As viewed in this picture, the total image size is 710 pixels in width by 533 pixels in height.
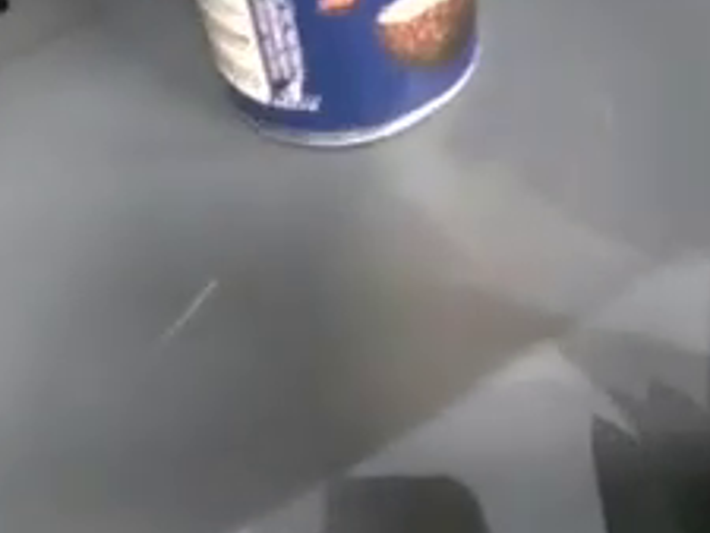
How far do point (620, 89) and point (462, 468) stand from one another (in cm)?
11.1

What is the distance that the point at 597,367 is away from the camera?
0.719ft

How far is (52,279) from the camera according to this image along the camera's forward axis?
248 millimetres

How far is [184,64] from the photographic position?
28.7cm

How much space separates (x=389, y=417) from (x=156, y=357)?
0.178 ft

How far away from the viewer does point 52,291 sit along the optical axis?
24.5 cm

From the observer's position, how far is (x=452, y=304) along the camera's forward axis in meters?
0.23

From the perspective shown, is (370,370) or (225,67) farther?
(225,67)

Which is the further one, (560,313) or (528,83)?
(528,83)

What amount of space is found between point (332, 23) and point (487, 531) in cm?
11.0

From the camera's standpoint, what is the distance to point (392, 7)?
0.23m

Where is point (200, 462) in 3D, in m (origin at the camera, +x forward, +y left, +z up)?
(0.214, 0.032, -0.041)

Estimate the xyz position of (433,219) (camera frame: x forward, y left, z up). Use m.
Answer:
(0.247, -0.018, 0.010)

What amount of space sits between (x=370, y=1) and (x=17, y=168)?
104mm

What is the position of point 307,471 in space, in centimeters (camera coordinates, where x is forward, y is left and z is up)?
(21.0, 1.0, -4.2)

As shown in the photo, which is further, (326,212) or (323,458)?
(326,212)

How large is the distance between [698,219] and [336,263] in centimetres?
8.1

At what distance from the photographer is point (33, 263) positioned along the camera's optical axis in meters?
0.25

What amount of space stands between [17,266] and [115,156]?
39mm

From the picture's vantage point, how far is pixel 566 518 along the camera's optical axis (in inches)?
7.85

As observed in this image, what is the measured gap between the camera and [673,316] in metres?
0.23
